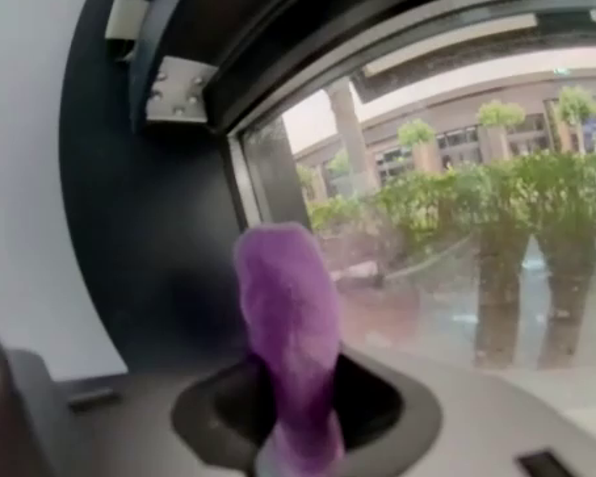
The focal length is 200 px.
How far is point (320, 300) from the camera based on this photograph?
0.084 metres

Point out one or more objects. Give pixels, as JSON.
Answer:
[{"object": "window glass", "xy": [512, 242]}]

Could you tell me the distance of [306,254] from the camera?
0.296 ft

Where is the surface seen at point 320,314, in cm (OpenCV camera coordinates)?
(1.0, 3.3, 8.1)

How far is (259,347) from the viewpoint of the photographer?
0.079 m

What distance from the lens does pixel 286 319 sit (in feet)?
0.256

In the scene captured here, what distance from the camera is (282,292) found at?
8.3cm

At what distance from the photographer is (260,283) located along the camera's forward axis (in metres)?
0.086

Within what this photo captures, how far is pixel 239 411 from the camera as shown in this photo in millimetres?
61

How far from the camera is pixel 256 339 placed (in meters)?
0.080
